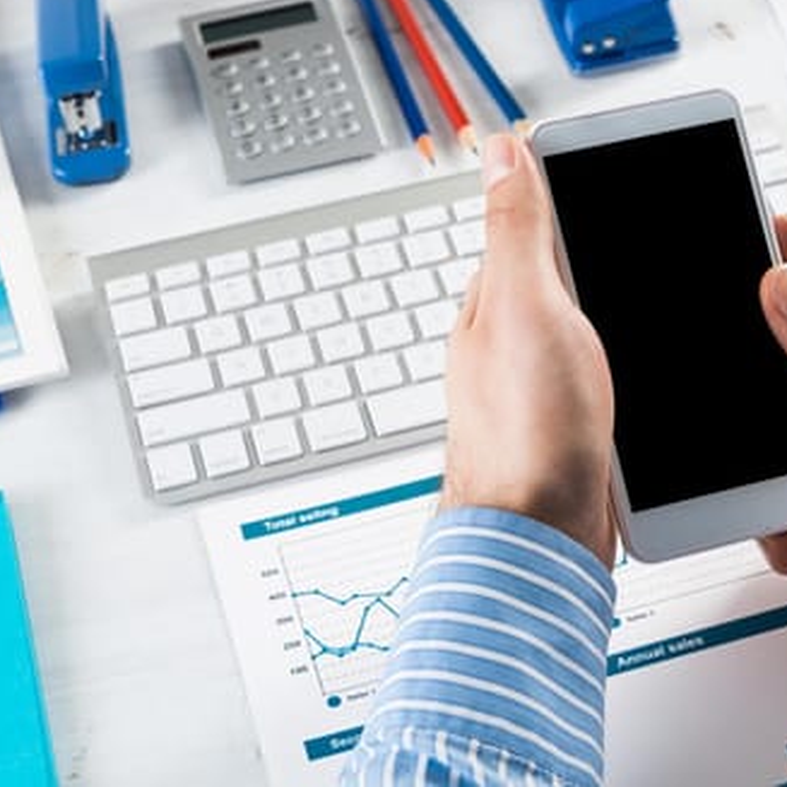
Which one is more in the foreground, the calculator or the smartphone at [684, 323]? The smartphone.
need distance the calculator at [280, 85] to the keyboard key at [193, 417]
No need to be exact. 17 cm.
The length of the keyboard key at [193, 417] is what? No need to be exact. 4 cm.
Please, the length of the smartphone at [684, 323]? No need to be exact. 15 cm.
How wide is the calculator, for grasping purposes? No need to be exact. 8 cm.
